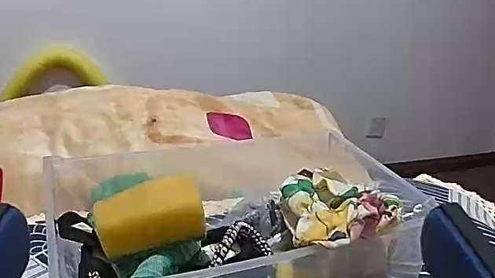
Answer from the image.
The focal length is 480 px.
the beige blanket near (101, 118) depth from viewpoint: 819 mm
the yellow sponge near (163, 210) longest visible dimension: 64 mm
